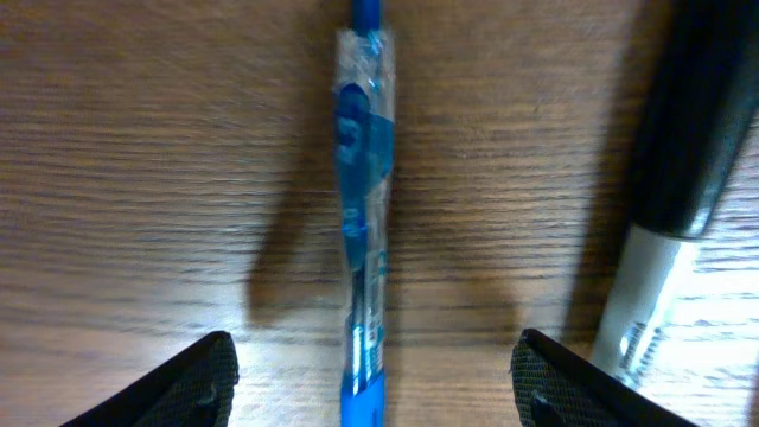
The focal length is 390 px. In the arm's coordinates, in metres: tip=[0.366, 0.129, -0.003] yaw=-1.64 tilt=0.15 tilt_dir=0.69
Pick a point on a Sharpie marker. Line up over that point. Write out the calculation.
Sharpie marker: at (700, 113)
Where the gripper would land: (376, 350)
Error right in the image ≈ 0.058 m
Error up in the image ≈ 0.058 m
Image right, in the arm's axes = (cos(yaw), sin(yaw)) = (cos(-1.64), sin(-1.64)) = (-0.069, -0.998)
Image up, in the arm's axes = (-sin(yaw), cos(yaw)) = (0.998, -0.069)
Move = error right · image right + error up · image up = 0.058 · (-0.069, -0.998) + 0.058 · (0.998, -0.069) = (0.054, -0.062) m
Goal = tip + move = (0.366, 0.129) + (0.054, -0.062) = (0.420, 0.067) m
Length of the move = √(0.054² + (-0.062)²) = 0.082 m
Lined up before moving (within 0.02 m)? 0.082 ≥ 0.02, so no
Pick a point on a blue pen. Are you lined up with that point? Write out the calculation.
Blue pen: at (364, 81)
Where the gripper would land: (376, 350)
Error right in the image ≈ -0.001 m
Error up in the image ≈ 0.063 m
Image right, in the arm's axes = (cos(yaw), sin(yaw)) = (cos(-1.64), sin(-1.64)) = (-0.069, -0.998)
Image up, in the arm's axes = (-sin(yaw), cos(yaw)) = (0.998, -0.069)
Move = error right · image right + error up · image up = -0.001 · (-0.069, -0.998) + 0.063 · (0.998, -0.069) = (0.063, -0.003) m
Goal = tip + move = (0.366, 0.129) + (0.063, -0.003) = (0.429, 0.126) m
Length of the move = √(0.063² + (-0.003)²) = 0.063 m
Lined up (within 0.02 m)? 0.063 ≥ 0.02, so no
